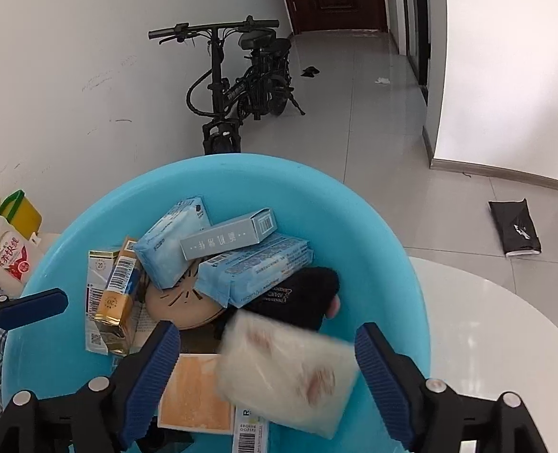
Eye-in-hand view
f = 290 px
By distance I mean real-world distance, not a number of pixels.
From the spot at (x=49, y=211) to the spot at (x=121, y=234) it is 77 cm.
The spot at (x=150, y=296) and the spot at (x=189, y=217) sit about 7 cm from each other.
The spot at (x=121, y=234) lies at roughly 25 cm from the camera.
Measured in 3D, the distance from the spot at (x=416, y=251) to the spot at (x=373, y=229) is 103 cm.
The photo places the spot at (x=373, y=229) at a depth of 16 cm.
In this photo, of the spot at (x=49, y=211) and the spot at (x=256, y=195), the one closer to the camera is the spot at (x=256, y=195).
Measured from the camera, the spot at (x=189, y=217) is 23 cm away.
The spot at (x=416, y=251) has a depth from the camera of 106 cm.
